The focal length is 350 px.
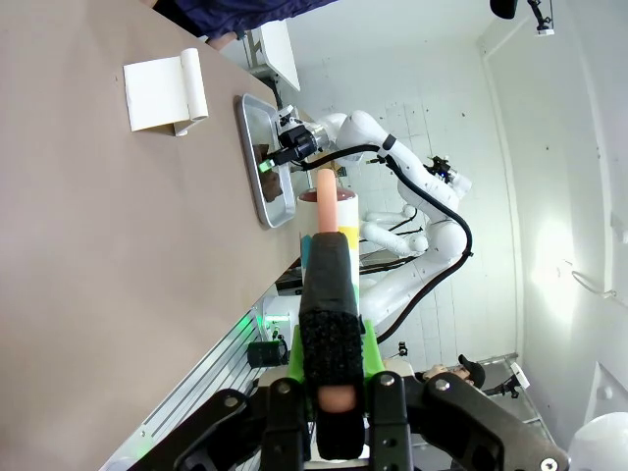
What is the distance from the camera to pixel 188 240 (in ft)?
1.792

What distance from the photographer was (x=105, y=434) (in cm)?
29.6

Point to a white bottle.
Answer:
(342, 212)

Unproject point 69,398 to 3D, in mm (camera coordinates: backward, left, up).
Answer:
(-263, 244, -140)

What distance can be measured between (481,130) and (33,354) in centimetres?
416.6

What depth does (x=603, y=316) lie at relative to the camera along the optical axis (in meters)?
2.023

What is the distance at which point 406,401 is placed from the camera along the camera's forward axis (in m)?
0.098

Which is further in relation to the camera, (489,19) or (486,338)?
(486,338)

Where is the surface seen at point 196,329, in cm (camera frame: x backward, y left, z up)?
(-52.5, 19.5, -11.8)

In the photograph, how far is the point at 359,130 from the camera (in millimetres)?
878

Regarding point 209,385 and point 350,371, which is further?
point 209,385

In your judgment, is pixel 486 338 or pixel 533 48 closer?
pixel 533 48

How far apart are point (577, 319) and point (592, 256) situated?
0.662 meters

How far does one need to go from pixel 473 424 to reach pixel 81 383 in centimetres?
35.8

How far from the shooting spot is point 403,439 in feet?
0.263

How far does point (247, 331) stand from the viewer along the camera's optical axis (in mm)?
1022

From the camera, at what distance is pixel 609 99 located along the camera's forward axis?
1472 mm

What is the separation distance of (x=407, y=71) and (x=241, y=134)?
137.55 inches
